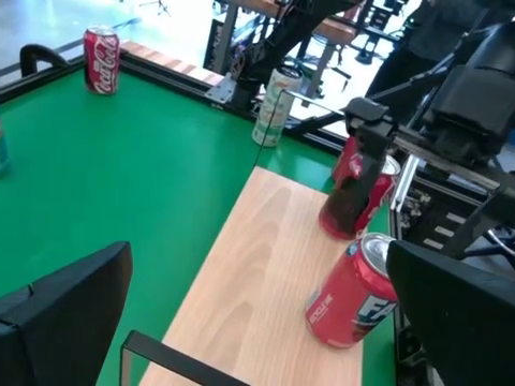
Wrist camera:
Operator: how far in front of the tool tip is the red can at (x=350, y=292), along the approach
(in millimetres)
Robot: About 167 mm along the axis.
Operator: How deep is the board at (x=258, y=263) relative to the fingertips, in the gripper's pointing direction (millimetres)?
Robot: 270 mm more.
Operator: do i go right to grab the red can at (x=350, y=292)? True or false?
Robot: true
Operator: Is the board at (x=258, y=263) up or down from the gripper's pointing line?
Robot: In the gripper's own frame, the vertical direction toward the board at (x=258, y=263) is down.
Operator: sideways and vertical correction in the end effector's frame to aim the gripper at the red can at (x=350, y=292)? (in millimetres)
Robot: The gripper should go 99 mm to the right and 132 mm down.
